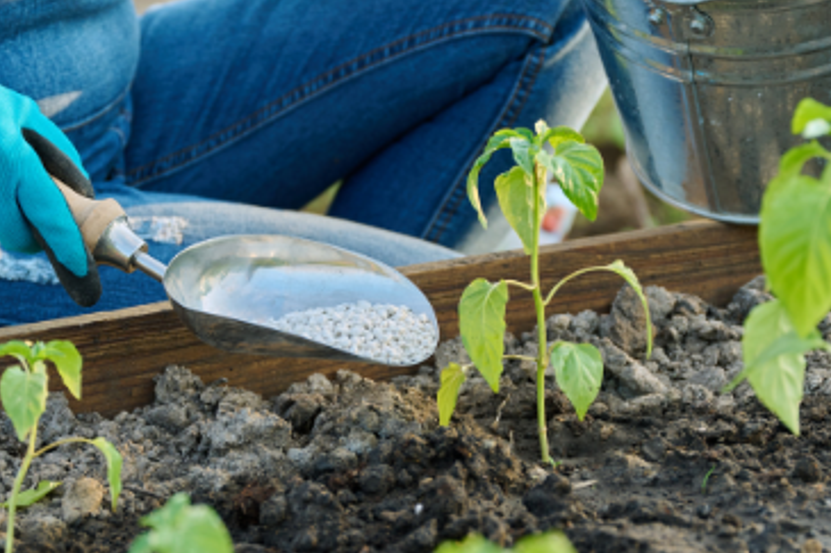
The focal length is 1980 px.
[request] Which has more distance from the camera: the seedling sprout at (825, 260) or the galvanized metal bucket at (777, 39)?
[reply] galvanized metal bucket
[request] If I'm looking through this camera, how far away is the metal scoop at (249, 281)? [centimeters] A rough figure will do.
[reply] 130
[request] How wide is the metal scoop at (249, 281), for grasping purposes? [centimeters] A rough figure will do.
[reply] 7
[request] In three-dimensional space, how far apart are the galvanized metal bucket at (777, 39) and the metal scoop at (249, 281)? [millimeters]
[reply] 378
